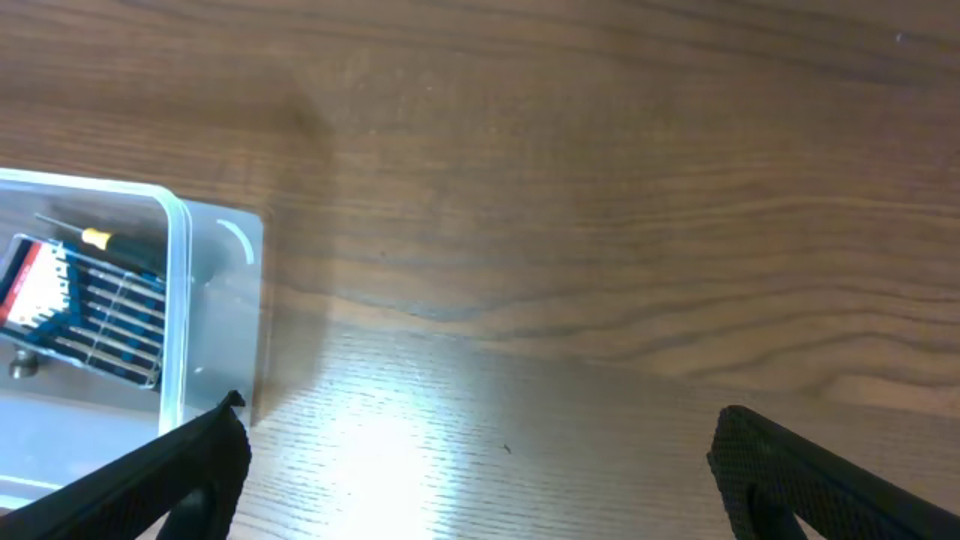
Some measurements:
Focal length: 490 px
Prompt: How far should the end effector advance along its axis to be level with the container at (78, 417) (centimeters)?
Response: Roughly 21.6 cm ahead of the tips.

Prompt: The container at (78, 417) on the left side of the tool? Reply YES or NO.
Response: YES

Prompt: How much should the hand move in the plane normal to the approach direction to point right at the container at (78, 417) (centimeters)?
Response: Move 30.8 cm left and 18.9 cm down.

